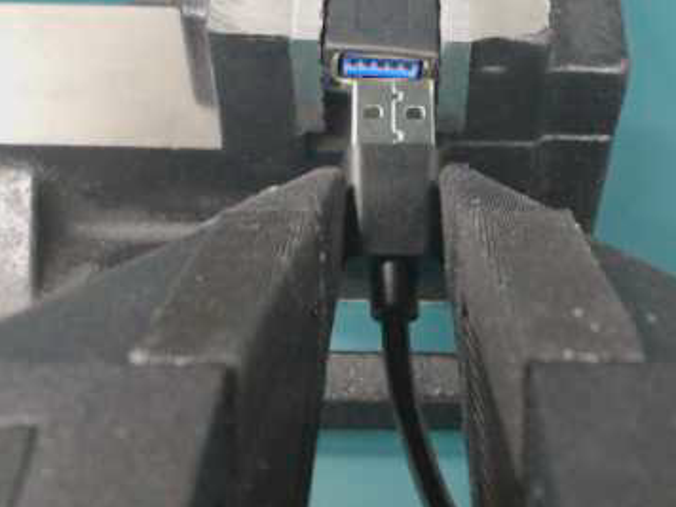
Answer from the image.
- How far does point <447, 405> sit from point <551, 80>? (Unit: cm)
- roughly 5.5 centimeters
- what is distance of point <551, 80> to the camera
(Unit: cm)
- Around 19.3 centimeters.
- which is deeper point <295, 10> or point <188, 352>
- point <295, 10>
- So how far away from us is point <445, 458> in this picture? (Unit: cm)
- Looks like 20.1 centimeters.
